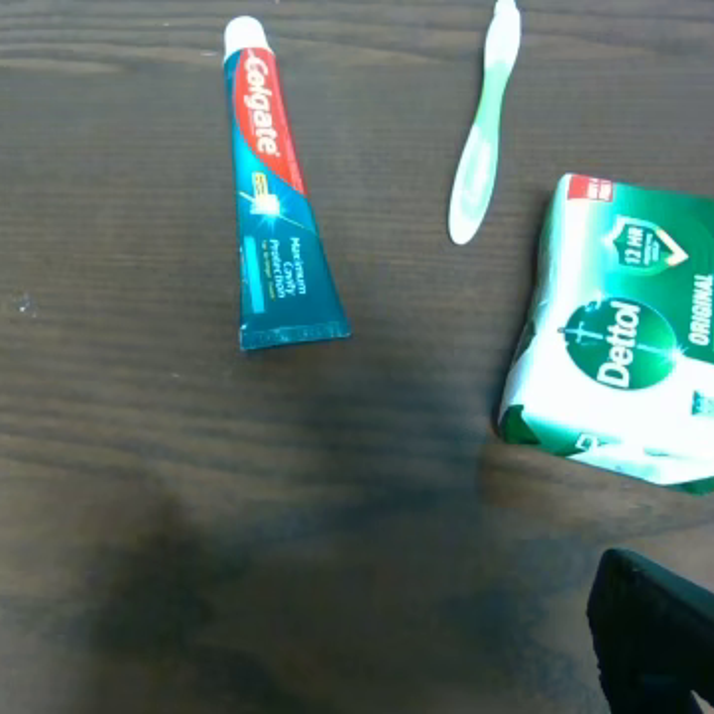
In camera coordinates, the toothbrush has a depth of 9.0 inches.
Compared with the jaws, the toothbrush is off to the right.
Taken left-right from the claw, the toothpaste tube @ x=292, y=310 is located 0.3 inches right.
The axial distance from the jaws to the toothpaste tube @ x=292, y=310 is 4.6 inches.
